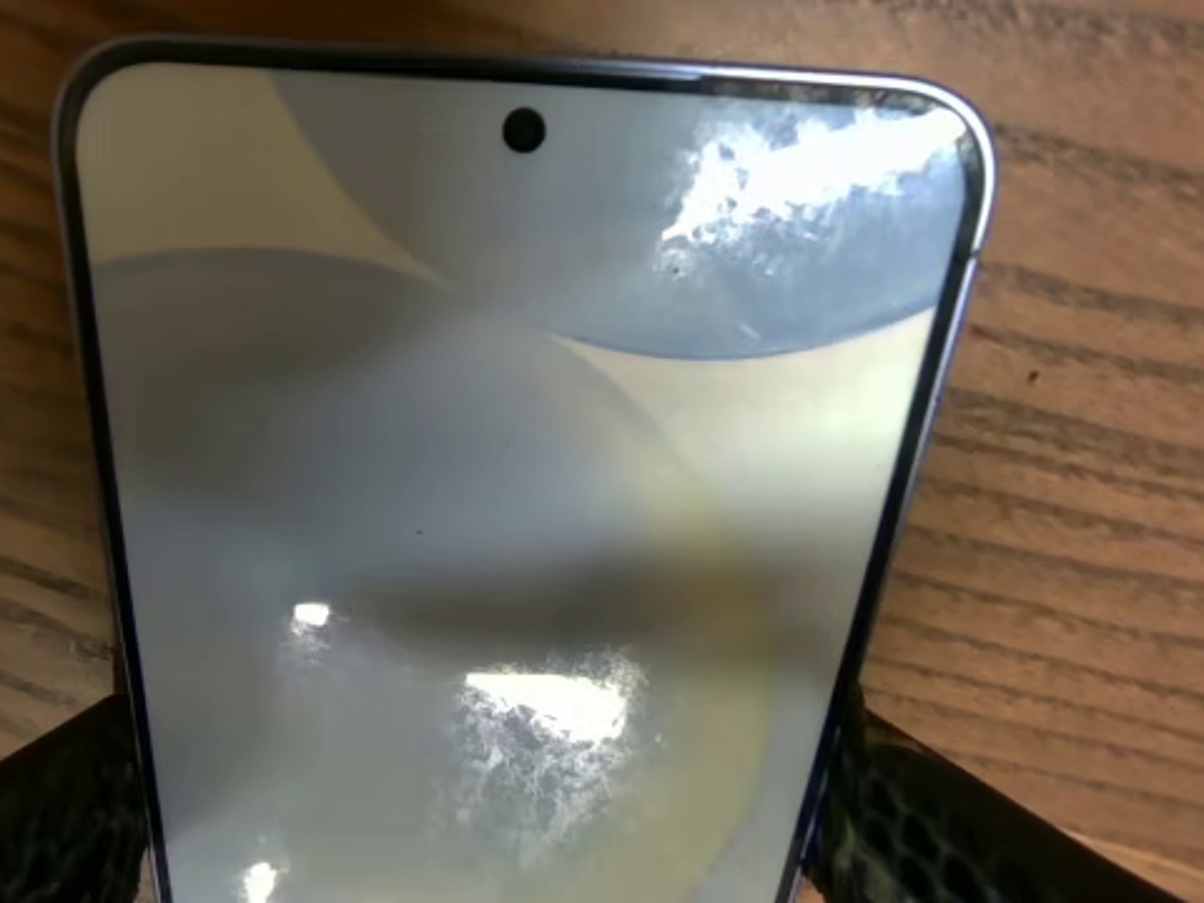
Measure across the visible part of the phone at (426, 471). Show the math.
True size ~ 7.5 cm
Edges: (99, 471), (914, 471)
Apparent size = 914 - 99 = 815 px
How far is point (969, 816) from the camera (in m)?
0.067
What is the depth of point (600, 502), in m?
0.074
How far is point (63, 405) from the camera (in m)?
0.082
